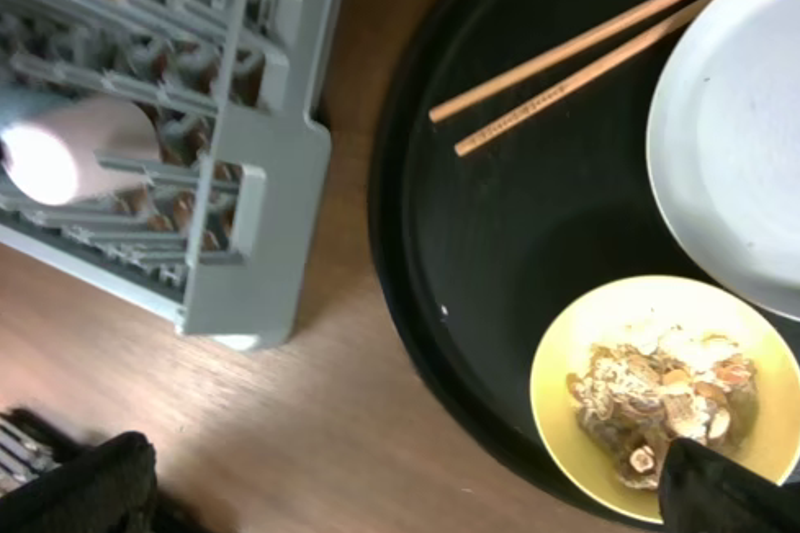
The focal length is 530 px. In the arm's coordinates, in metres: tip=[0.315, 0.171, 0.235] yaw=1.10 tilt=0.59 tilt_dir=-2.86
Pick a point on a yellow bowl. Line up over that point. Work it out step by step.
Yellow bowl: pixel (683, 301)
Where the gripper would land: (567, 330)
Error right in the picture: about 0.055 m
Error up in the picture: about 0.017 m
Picture right, in the arm's axes = (cos(yaw), sin(yaw)) = (cos(1.10), sin(1.10)) = (0.454, 0.891)
Picture up, in the arm's axes = (-sin(yaw), cos(yaw)) = (-0.891, 0.454)
Move = error right * picture right + error up * picture up = 0.055 * (0.454, 0.891) + 0.017 * (-0.891, 0.454) = (0.010, 0.057) m
New position = tip + move = (0.315, 0.171) + (0.010, 0.057) = (0.325, 0.228) m
Distance to move = sqrt(0.010^2 + 0.057^2) = 0.058 m
Already lined up (within 0.02 m)? 0.058 >= 0.02, so no
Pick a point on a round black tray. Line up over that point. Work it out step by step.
Round black tray: pixel (519, 223)
Where the gripper would land: (567, 330)
Error right in the picture: about -0.034 m
Error up in the picture: about 0.059 m
Picture right, in the arm's axes = (cos(yaw), sin(yaw)) = (cos(1.10), sin(1.10)) = (0.454, 0.891)
Picture up, in the arm's axes = (-sin(yaw), cos(yaw)) = (-0.891, 0.454)
Move = error right * picture right + error up * picture up = -0.034 * (0.454, 0.891) + 0.059 * (-0.891, 0.454) = (-0.068, -0.004) m
New position = tip + move = (0.315, 0.171) + (-0.068, -0.004) = (0.247, 0.167) m
Distance to move = sqrt((-0.068)^2 + (-0.004)^2) = 0.068 m
Already lined up (within 0.02 m)? 0.068 >= 0.02, so no
